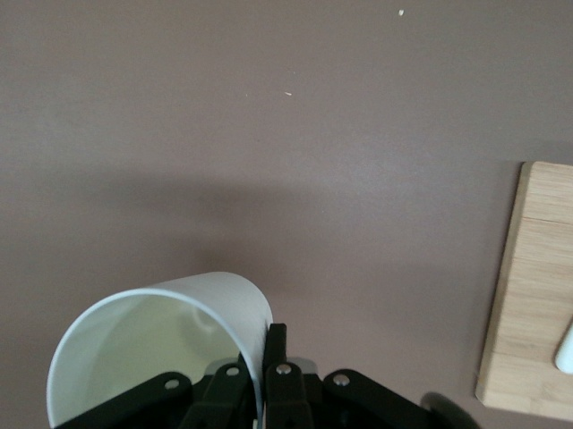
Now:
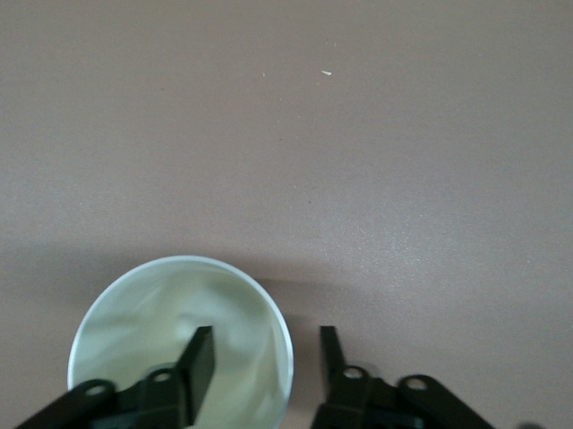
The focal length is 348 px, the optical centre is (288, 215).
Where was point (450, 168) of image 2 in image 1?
[366, 160]
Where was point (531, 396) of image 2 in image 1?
[401, 292]
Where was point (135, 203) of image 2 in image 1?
[170, 182]
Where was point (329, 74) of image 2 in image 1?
[290, 95]
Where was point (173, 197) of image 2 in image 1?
[193, 178]
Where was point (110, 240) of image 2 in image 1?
[157, 205]
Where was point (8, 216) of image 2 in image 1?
[92, 191]
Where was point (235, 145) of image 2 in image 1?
[230, 144]
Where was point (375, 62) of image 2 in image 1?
[322, 86]
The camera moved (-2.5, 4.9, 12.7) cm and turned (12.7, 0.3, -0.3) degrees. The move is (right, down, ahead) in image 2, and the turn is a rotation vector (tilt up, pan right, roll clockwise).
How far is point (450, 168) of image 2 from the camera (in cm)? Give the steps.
In image 1: (366, 160)
Lens distortion: small
Without the rotation = (366, 160) rotated by (-12.7, -0.3, 0.3) degrees = (363, 238)
Parallax in x = 363 − 450 = -87 px
Pixels from centre = 363 − 288 = 75 px
Depth = (focal length × move right − pixels from centre × move ahead) / parallax = (348 × (-2.5) − 75 × 12.7) / (-87) = (-870 − 952.5) / (-87) = -1822.5 / (-87) = 20.9 cm
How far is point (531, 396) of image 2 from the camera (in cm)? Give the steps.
In image 1: (401, 292)
Lens distortion: small
Without the rotation = (401, 292) rotated by (-12.7, -0.3, 0.3) degrees = (407, 379)
Parallax in x = 407 − 531 = -124 px
Pixels from centre = 407 − 288 = 119 px
Depth = (focal length × move right − pixels from centre × move ahead) / parallax = (348 × (-2.5) − 119 × 12.7) / (-124) = (-870 − 1511.3) / (-124) = -2381.3 / (-124) = 19.2 cm
